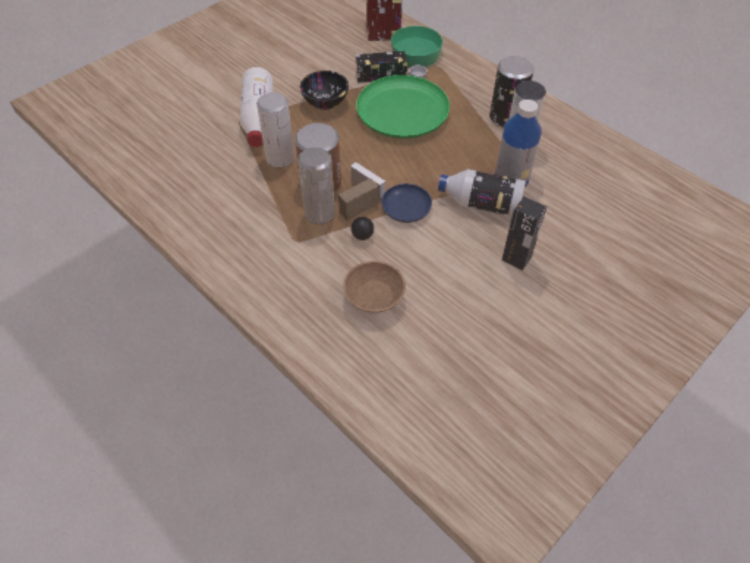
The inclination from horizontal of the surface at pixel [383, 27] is 90°.
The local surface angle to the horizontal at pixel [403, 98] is 0°.
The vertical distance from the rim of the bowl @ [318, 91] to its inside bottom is 0.04m.
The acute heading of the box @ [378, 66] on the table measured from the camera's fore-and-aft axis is 83°.
